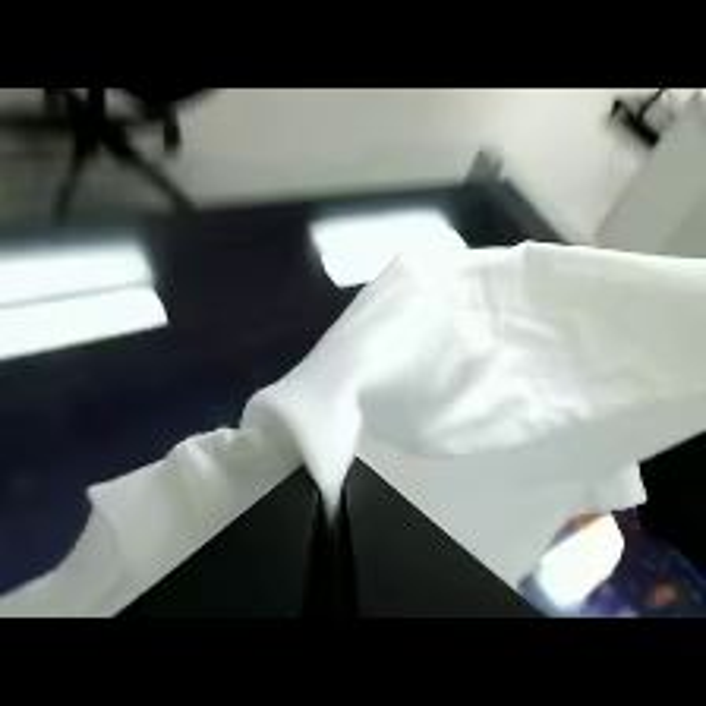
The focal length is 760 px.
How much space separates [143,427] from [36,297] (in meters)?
0.209

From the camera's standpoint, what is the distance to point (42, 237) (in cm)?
92.0

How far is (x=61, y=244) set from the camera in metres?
0.923

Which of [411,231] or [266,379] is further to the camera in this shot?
[411,231]

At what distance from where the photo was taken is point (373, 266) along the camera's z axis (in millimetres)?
1101

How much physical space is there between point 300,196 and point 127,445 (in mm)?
558

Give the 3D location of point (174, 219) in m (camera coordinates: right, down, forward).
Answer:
(-0.210, -0.200, 1.030)

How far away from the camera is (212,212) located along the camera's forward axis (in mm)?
1068

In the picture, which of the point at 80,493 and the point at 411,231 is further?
the point at 411,231

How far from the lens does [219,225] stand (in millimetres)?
1050

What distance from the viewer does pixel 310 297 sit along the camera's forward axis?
100.4cm

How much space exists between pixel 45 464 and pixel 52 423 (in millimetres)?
49

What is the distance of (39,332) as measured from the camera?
0.814 metres

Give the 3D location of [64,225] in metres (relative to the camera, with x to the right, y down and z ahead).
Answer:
(-0.331, -0.176, 0.948)

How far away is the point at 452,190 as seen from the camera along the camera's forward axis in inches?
52.59

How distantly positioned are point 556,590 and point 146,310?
556 millimetres

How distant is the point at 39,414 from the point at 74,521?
4.88 inches

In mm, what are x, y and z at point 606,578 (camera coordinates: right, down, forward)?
(308, 237, 841)

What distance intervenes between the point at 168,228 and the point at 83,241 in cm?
11.9

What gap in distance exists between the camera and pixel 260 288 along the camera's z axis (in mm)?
985
